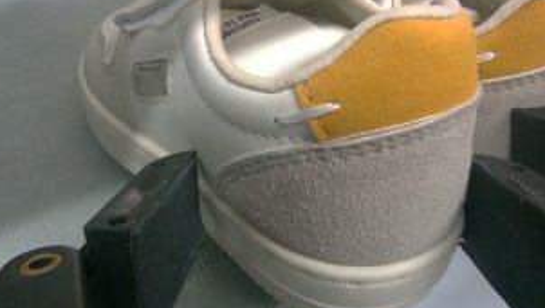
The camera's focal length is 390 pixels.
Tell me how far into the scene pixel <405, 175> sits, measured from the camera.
2.8 inches.
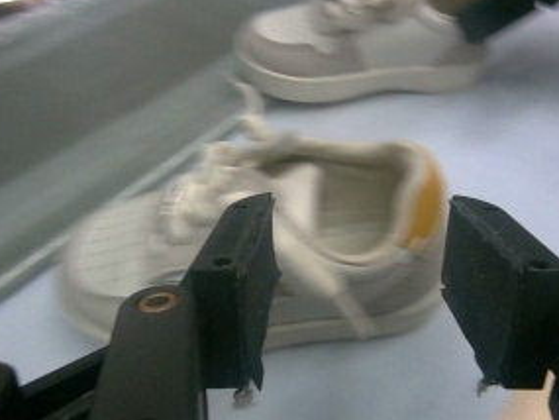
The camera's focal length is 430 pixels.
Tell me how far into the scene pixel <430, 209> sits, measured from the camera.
5.3 inches.
